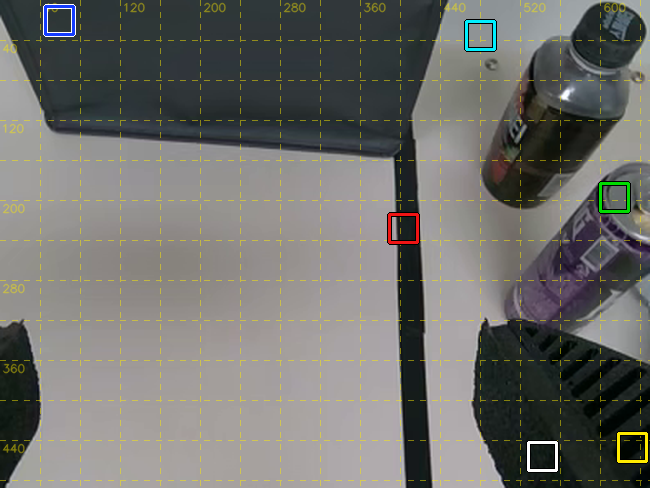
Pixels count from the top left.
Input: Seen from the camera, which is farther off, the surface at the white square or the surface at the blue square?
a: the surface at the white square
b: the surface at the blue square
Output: b
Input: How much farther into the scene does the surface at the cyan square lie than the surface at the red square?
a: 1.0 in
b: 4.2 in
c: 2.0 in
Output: b
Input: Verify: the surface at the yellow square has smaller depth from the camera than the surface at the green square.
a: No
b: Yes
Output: b
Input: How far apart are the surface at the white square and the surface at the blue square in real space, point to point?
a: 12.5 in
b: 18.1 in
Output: b
